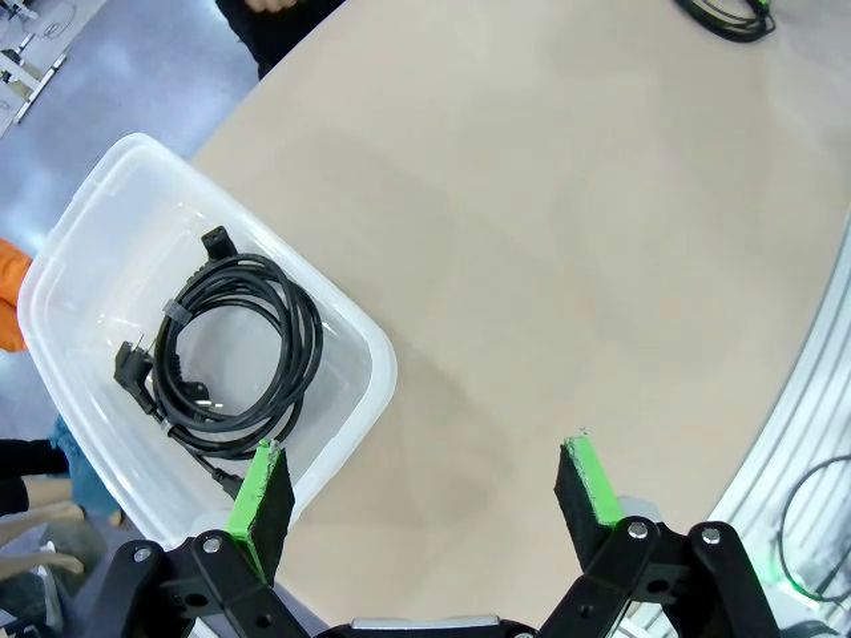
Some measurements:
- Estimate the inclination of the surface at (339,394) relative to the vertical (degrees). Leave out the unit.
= 89
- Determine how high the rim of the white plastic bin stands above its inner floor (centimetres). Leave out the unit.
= 10
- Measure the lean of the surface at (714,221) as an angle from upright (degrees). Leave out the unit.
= 90
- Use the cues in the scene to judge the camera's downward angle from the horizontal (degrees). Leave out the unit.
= 75
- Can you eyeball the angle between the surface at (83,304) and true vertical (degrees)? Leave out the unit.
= 13
